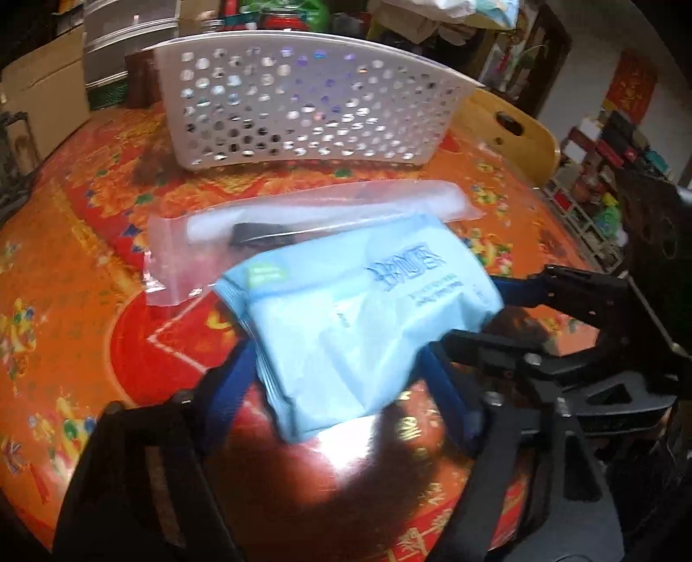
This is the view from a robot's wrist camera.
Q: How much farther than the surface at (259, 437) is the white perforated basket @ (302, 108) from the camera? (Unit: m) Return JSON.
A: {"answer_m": 0.078}
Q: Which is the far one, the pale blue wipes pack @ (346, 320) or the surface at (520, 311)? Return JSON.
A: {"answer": "surface at (520, 311)"}
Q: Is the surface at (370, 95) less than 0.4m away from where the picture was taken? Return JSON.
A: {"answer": true}
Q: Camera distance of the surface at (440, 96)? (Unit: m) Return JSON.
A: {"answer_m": 0.206}
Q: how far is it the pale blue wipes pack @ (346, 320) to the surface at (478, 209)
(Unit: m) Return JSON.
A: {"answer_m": 0.249}
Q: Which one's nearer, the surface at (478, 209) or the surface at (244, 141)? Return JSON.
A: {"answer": "surface at (244, 141)"}
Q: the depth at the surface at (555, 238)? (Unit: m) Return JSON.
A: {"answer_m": 0.310}
